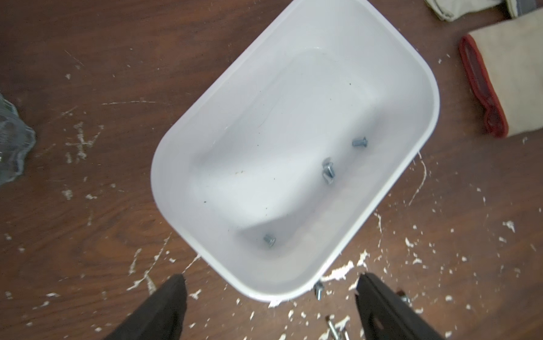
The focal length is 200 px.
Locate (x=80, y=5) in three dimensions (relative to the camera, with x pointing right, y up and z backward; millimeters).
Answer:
(-207, 167, -217)

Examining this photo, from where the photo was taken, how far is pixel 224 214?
0.219 m

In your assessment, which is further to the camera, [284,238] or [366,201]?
[284,238]

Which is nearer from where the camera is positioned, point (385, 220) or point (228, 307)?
point (228, 307)

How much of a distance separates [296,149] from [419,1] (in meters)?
0.238

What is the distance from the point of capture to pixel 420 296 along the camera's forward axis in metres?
0.240

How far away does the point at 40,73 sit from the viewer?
0.210 meters

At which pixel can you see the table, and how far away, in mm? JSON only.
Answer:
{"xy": [69, 34], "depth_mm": 215}

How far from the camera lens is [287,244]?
0.223 m

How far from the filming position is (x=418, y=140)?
0.586 feet

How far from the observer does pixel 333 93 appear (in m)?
0.238

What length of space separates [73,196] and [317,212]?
25.5 centimetres

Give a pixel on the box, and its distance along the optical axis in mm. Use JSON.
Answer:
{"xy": [417, 91], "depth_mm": 194}

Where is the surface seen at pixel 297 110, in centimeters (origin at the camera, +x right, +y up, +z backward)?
(3.0, 6.4, -23.3)

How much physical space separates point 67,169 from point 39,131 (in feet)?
0.153

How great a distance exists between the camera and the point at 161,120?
220 mm

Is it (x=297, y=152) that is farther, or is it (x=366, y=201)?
(x=297, y=152)

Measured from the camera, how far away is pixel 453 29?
0.258 metres

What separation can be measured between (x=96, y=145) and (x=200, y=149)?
11.0 centimetres
